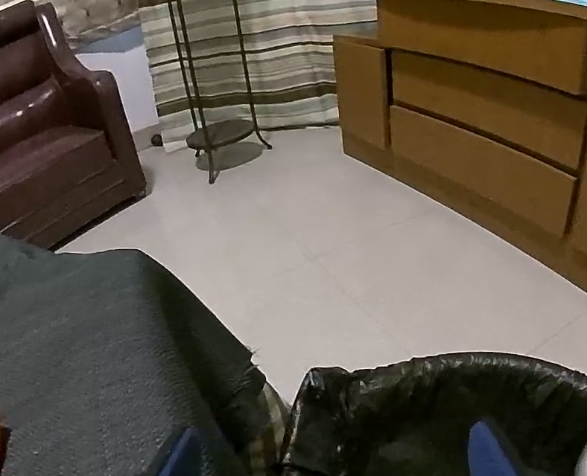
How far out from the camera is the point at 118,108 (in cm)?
151.4

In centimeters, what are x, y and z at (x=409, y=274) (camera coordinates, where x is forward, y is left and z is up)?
(110.6, -28.6, -8.8)

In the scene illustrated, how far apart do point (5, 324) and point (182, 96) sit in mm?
1889

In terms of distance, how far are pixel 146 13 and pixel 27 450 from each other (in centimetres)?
208.9

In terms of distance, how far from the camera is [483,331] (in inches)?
35.68

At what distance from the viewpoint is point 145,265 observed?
25.9 centimetres

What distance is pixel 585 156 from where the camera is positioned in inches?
32.27

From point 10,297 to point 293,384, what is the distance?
2.274 ft

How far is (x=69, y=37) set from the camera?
1.794m

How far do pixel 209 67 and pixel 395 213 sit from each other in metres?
1.054

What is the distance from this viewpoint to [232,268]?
1.243 m

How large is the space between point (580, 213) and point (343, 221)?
0.685 meters

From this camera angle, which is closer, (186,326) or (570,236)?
(186,326)

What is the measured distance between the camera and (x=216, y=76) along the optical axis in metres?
1.860

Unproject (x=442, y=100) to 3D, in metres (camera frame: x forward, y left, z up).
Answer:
(1.152, -0.388, 0.385)

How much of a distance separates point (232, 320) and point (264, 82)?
46.65 inches

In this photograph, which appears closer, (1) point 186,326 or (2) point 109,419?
(2) point 109,419

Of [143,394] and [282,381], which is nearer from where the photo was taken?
[143,394]

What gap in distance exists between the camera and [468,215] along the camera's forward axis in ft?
4.114

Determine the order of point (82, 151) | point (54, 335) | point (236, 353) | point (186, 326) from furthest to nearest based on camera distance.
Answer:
point (82, 151)
point (236, 353)
point (186, 326)
point (54, 335)

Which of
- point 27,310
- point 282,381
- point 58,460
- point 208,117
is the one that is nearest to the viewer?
point 58,460

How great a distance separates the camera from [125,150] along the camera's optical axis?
159.1 cm

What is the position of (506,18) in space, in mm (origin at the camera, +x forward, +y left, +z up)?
(823, -432, 490)
